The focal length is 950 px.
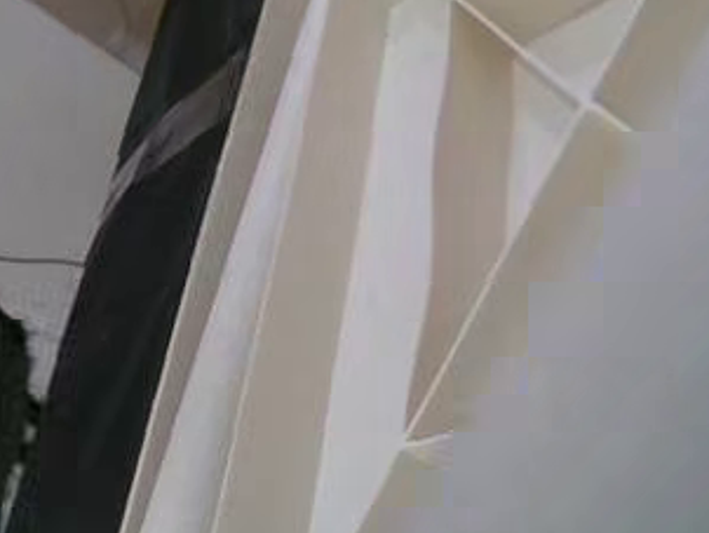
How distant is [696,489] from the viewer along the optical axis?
0.130 meters

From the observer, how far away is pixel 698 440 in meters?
0.133

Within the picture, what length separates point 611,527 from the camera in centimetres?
13.8

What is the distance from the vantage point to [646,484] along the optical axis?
137 millimetres
